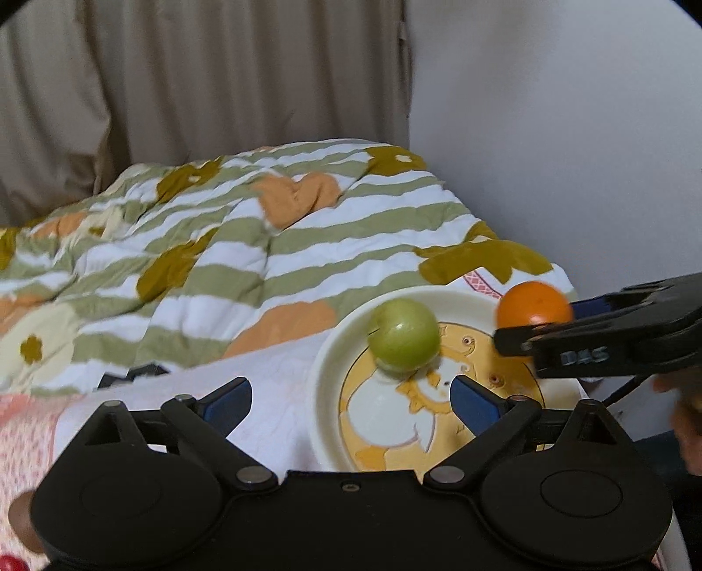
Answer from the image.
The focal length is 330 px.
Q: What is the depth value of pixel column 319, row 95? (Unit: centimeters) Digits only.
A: 108.2
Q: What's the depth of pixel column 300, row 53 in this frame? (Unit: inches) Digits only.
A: 36.0
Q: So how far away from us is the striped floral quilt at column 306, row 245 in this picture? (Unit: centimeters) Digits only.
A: 67.9
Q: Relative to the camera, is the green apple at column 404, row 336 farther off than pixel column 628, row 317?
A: yes
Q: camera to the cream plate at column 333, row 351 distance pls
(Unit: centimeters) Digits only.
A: 23.4
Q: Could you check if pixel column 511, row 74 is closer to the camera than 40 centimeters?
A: no
